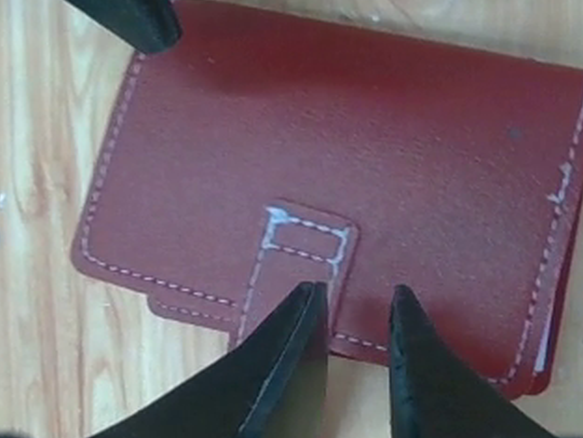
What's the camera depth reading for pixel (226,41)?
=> 0.182 metres
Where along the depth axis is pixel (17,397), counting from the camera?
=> 0.235 metres
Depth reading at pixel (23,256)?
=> 0.231 metres
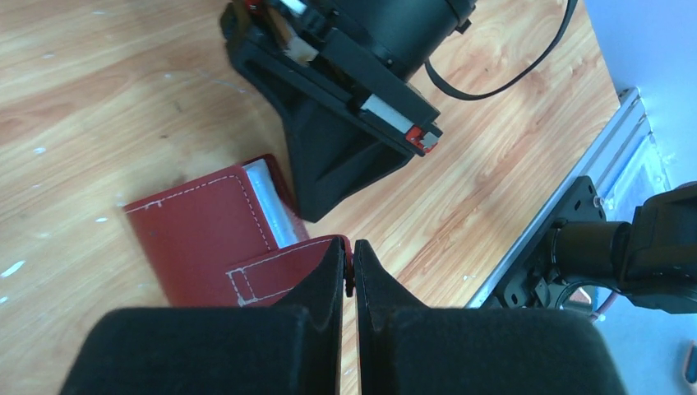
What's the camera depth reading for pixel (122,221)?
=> 0.178 metres
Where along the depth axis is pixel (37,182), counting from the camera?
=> 0.162 metres
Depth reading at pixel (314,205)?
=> 0.208 metres
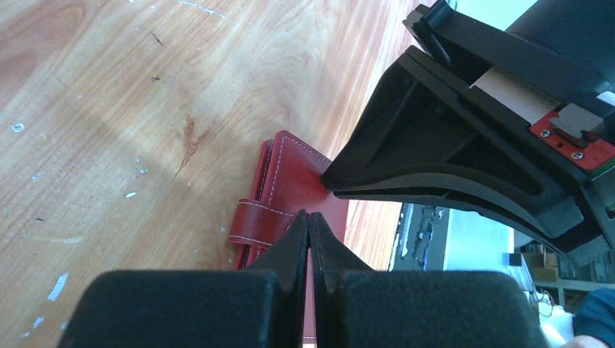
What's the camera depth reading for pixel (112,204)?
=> 0.119 metres
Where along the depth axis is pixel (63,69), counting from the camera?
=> 0.111 metres
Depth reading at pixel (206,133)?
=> 0.153 metres
